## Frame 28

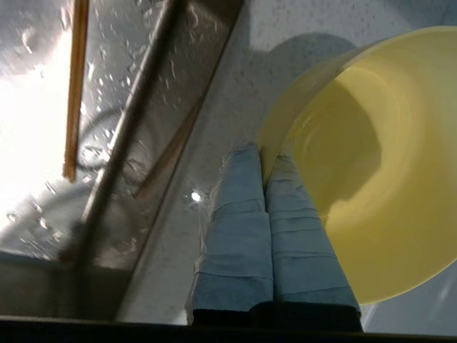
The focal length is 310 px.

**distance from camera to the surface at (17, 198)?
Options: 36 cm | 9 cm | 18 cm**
36 cm

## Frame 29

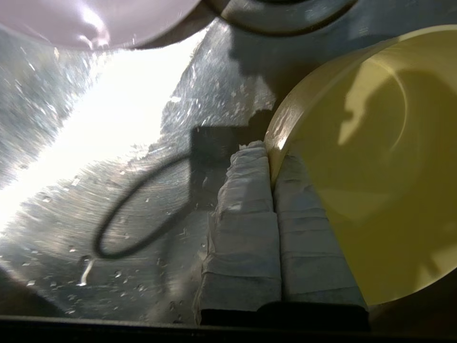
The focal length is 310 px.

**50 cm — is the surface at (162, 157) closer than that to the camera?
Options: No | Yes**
Yes

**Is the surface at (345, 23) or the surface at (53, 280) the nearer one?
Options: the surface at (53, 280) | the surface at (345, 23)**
the surface at (345, 23)

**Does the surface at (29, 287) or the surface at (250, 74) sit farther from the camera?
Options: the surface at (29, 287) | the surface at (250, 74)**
the surface at (29, 287)

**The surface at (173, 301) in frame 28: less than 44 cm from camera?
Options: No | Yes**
Yes

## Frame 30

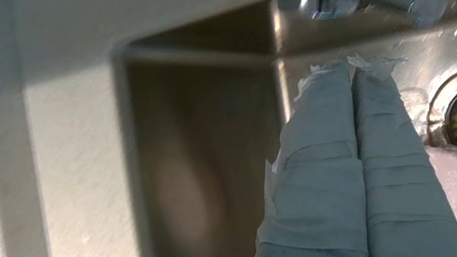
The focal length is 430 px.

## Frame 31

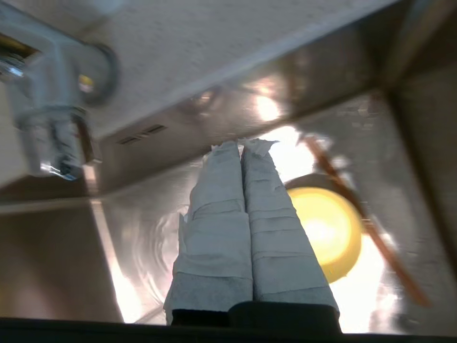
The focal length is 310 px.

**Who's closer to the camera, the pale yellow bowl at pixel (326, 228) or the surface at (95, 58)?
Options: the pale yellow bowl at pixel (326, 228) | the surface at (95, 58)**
the surface at (95, 58)

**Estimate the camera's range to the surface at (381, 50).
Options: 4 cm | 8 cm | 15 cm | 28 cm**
28 cm

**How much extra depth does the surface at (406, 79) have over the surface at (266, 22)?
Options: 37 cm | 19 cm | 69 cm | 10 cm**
10 cm

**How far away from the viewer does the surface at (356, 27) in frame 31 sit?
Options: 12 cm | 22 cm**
22 cm

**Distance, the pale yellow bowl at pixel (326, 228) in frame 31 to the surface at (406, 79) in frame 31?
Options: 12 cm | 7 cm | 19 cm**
19 cm

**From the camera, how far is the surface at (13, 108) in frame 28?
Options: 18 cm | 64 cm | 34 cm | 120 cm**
34 cm

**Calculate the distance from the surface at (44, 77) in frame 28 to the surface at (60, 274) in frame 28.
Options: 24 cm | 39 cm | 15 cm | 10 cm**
24 cm

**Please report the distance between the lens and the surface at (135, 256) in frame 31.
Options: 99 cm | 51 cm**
51 cm

